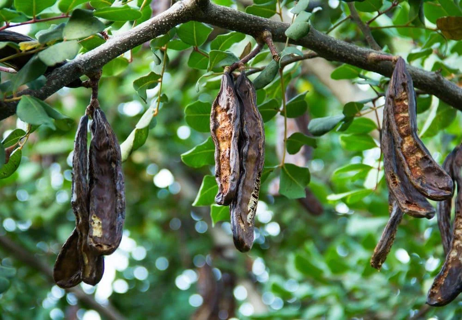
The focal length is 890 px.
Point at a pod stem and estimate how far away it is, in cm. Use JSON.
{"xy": [245, 58], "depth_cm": 72.9}
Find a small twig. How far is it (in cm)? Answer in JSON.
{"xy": [363, 28], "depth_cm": 86.9}
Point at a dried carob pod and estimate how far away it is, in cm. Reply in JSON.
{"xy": [247, 165], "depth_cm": 69.1}
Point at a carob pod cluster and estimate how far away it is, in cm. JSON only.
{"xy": [405, 162], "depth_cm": 71.3}
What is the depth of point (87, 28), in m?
0.66
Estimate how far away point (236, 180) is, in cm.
67.3
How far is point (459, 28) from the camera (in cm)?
85.4
